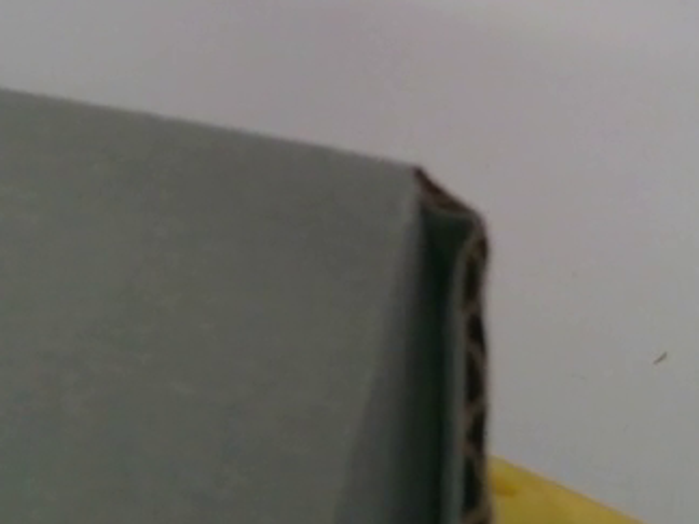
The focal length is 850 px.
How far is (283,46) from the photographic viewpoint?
298mm

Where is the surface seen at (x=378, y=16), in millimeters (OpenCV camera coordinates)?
(11, -92, 308)

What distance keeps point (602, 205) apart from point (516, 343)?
6.1 centimetres

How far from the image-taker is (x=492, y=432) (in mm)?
254

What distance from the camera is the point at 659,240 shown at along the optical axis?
0.934 feet

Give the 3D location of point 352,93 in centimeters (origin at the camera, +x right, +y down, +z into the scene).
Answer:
(0.1, -6.0, 29.4)

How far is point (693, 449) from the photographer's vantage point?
25.9 centimetres

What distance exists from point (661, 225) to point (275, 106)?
14.0 centimetres

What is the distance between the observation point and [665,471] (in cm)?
25.5

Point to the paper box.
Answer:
[61, 393]

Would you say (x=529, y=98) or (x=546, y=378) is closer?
(x=546, y=378)

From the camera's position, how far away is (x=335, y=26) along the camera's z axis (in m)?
0.304

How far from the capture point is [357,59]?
300 mm

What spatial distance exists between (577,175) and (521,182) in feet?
0.069

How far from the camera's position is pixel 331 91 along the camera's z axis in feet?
0.962

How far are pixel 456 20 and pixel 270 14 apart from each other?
70mm
